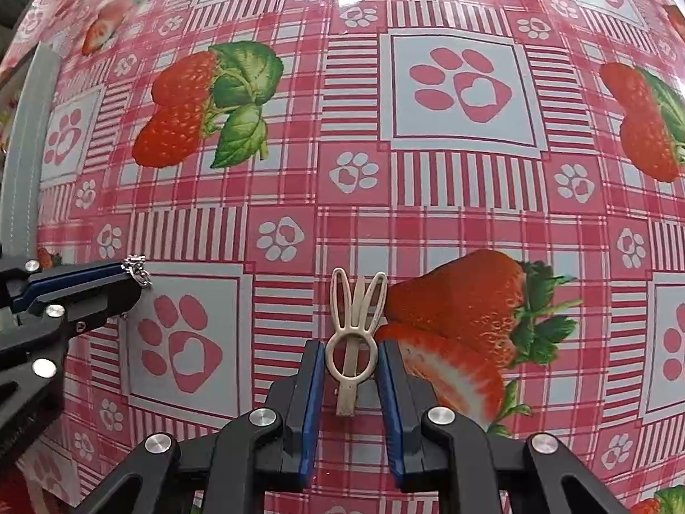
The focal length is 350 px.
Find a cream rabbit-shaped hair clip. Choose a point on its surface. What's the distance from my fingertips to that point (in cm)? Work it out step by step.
Where the fingertips would meet: at (351, 359), depth ~ 12.9 cm
Cream rabbit-shaped hair clip: at (359, 326), depth ~ 12.5 cm
Forward = object depth - fingertip depth = 12.5 - 12.9 = -0.4 cm
Right of the fingertips ~ 0.3 cm
Down from the fingertips ~ -1.4 cm
Straight-line distance = sqrt(forward**2 + right**2 + down**2) = sqrt((-0.4)**2 + 0.3**2 + (-1.4)**2) = 1.5 cm
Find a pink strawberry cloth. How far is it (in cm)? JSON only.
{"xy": [406, 105], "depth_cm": 14.0}
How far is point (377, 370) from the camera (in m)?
0.11
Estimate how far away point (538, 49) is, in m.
0.14
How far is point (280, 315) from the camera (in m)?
0.14
